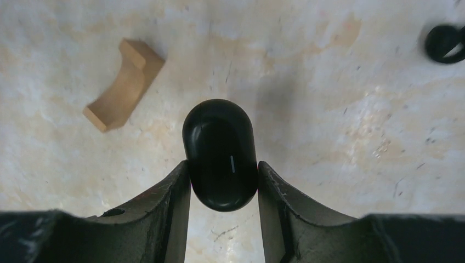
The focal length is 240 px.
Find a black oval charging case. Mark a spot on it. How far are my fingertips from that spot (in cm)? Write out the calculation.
Where the fingertips would meet: pixel (226, 165), depth ≈ 14.9 cm
Black oval charging case: pixel (220, 154), depth ≈ 12.6 cm
Ahead = object depth - fingertip depth = 12.6 - 14.9 = -2.3 cm
Right of the fingertips ≈ -0.2 cm
Down from the fingertips ≈ -0.9 cm
Straight-line distance = √(ahead² + right² + down²) = √((-2.3)² + (-0.2)² + (-0.9)²) = 2.5 cm
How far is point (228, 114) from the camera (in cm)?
12.5
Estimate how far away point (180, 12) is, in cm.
17.6
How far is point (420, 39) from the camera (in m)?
0.140
